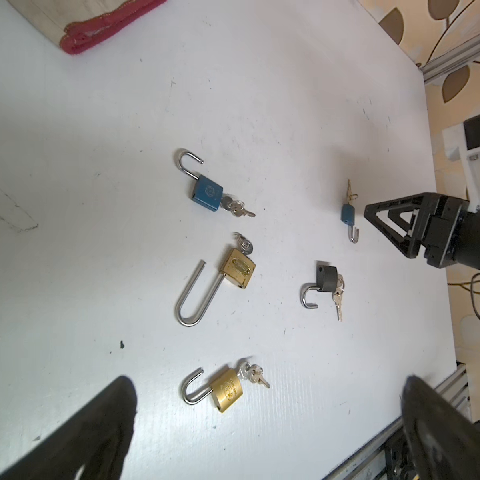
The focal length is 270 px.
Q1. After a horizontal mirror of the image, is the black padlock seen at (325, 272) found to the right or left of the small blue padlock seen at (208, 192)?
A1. Left.

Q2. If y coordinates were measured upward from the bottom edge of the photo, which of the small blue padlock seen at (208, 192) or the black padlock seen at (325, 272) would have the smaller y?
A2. The black padlock.

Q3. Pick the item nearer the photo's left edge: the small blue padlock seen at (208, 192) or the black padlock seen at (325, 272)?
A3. The small blue padlock.

